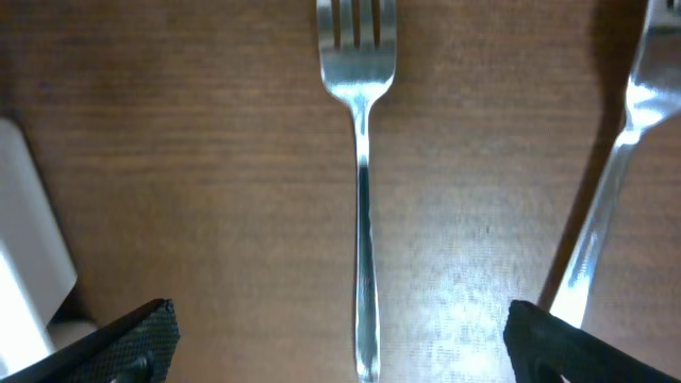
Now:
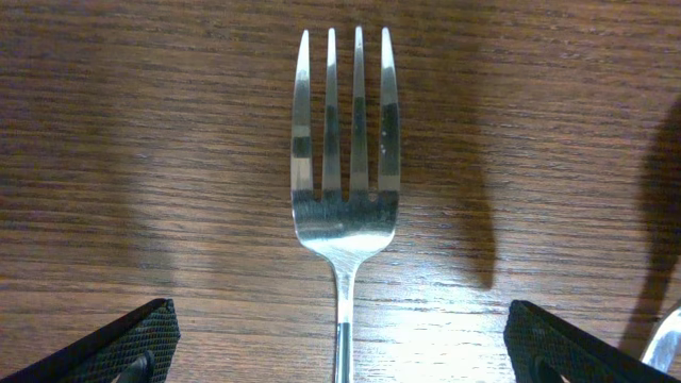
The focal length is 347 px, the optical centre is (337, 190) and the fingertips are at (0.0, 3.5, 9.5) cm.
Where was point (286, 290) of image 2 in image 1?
[317, 142]
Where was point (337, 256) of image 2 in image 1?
[354, 100]
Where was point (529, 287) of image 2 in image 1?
[509, 129]
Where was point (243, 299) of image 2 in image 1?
[284, 152]
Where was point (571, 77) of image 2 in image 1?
out of view
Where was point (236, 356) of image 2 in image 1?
[281, 202]
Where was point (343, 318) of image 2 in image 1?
[361, 163]
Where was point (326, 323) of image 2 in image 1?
[349, 169]
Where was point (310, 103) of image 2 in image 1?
out of view
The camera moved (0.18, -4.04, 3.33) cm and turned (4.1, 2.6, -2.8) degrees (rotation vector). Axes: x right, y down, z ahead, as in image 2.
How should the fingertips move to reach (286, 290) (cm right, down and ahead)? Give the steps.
Same point in image 1: (317, 142)
Lens distortion: small
With the camera's turn undone = (317, 142) rotated by (-4.1, -2.6, 2.8) degrees = (303, 166)
Shift in y = 166 - 290 = -124 px
Pixels from centre = 166 - 190 = -24 px
Depth = (focal length · move down - pixels from centre · move ahead) / shift = (347 · (-4.04) - (-24) · 3.33) / (-124) = (-1401.88 - (-79.92)) / (-124) = -1321.96 / (-124) = 10.7 cm
Right of the camera = (x - centre x) · depth / focal length = (286 - 337) · 10.7 / 347 = -1.6 cm
Down from the camera = (y - centre y) · depth / focal length = (290 - 190) · 10.7 / 347 = 3.1 cm
From the fingertips = (right, down, depth) - fingertips = (-1.6, 3.1, 10.7) - (0.0, 3.5, 9.5) = (-1.6, -0.4, 1.2) cm
Would the fingertips close on that exact spot? maybe
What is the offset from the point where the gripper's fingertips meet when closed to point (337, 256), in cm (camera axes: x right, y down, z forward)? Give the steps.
Same point in image 1: (354, 100)
Lens distortion: small
With the camera's turn undone = (354, 100) rotated by (-4.1, -2.6, 2.8) degrees = (342, 127)
Shift in y = 127 - 256 = -129 px
Pixels from centre = 127 - 190 = -63 px
Depth = (focal length · move down - pixels from centre · move ahead) / shift = (347 · (-4.04) - (-63) · 3.33) / (-129) = (-1401.88 - (-209.79)) / (-129) = -1192.09 / (-129) = 9.2 cm
Right of the camera = (x - centre x) · depth / focal length = (337 - 337) · 9.2 / 347 = 0.0 cm
Down from the camera = (y - centre y) · depth / focal length = (256 - 190) · 9.2 / 347 = 1.7 cm
From the fingertips = (right, down, depth) - fingertips = (0.0, 1.7, 9.2) - (0.0, 3.5, 9.5) = (0.0, -1.8, -0.3) cm
Would the fingertips close on that exact spot? maybe
